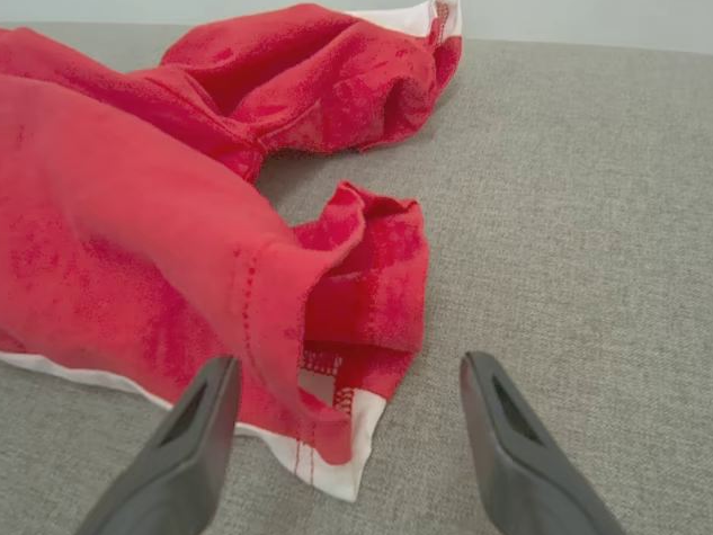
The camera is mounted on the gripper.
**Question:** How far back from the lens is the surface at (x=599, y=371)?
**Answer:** 15.5 cm

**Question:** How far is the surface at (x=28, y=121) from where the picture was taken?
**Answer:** 17.2 cm

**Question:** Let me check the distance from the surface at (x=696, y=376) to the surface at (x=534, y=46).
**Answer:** 25.2 cm

